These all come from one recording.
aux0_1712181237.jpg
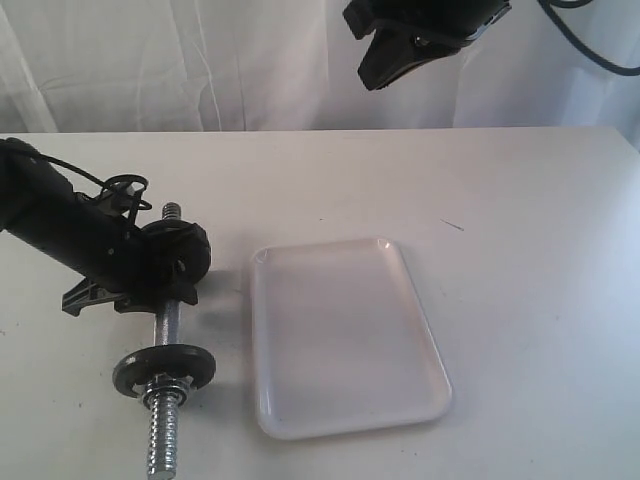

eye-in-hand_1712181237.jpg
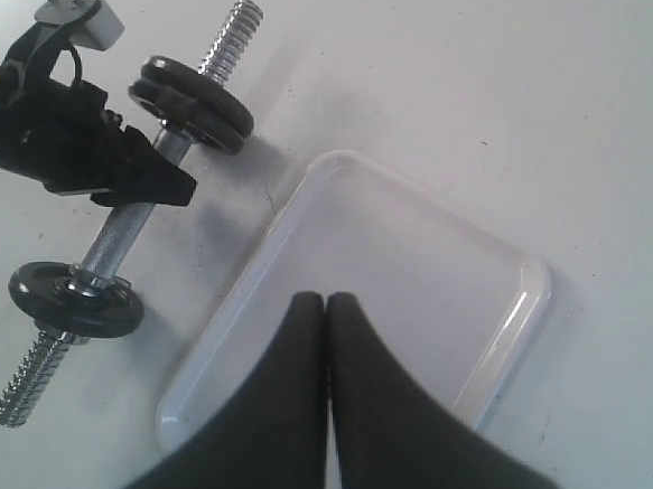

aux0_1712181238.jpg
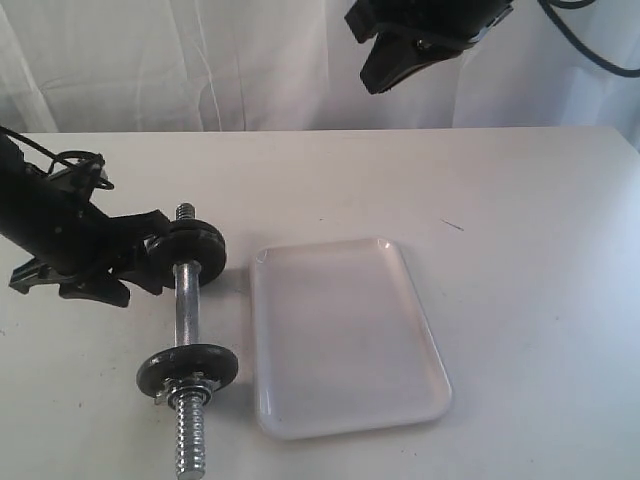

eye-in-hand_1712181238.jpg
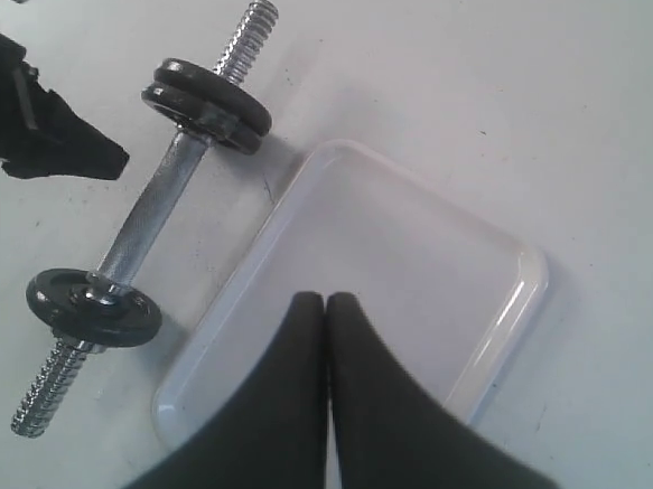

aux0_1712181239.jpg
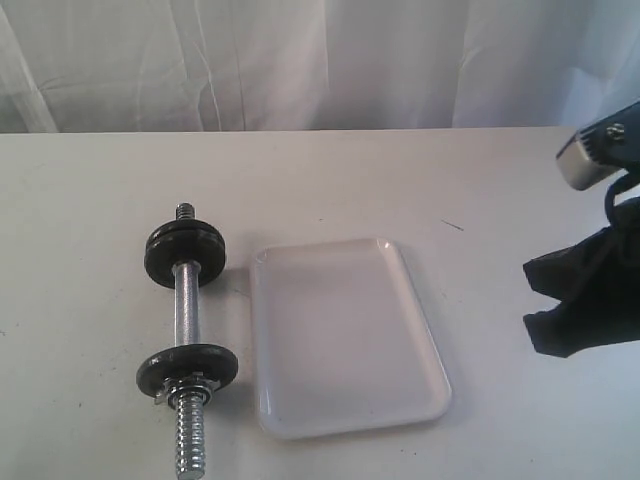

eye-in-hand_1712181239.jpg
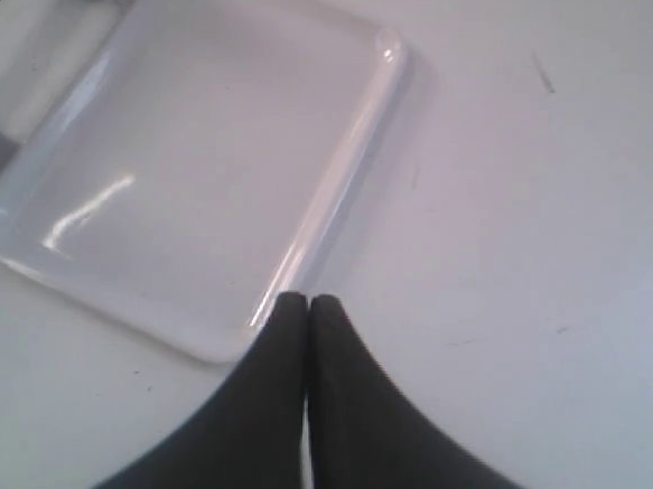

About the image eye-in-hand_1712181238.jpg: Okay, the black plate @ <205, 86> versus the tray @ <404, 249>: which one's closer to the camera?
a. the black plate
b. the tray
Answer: a
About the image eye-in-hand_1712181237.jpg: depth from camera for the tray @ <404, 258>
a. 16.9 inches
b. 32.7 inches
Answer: a
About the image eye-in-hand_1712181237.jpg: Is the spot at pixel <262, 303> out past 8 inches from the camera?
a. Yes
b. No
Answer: a
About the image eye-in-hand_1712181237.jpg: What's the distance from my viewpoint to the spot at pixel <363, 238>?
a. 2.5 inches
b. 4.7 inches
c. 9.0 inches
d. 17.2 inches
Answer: d
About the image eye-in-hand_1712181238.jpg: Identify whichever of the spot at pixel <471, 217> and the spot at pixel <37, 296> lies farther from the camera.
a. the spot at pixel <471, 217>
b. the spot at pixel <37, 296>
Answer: a
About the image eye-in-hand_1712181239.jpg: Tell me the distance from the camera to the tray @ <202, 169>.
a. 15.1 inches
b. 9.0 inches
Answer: a
